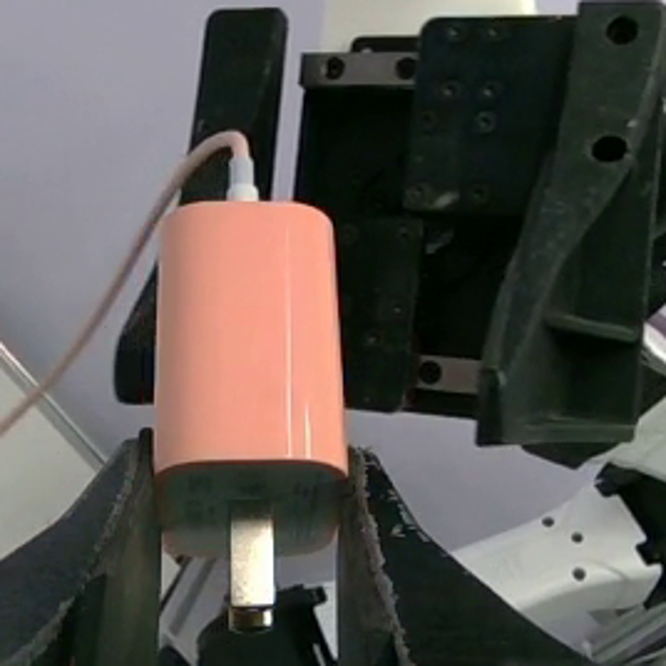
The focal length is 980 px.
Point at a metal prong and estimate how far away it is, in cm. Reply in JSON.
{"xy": [249, 612], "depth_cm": 13.4}
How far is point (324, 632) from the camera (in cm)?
52.7
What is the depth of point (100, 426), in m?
0.840
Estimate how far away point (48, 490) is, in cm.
70.1
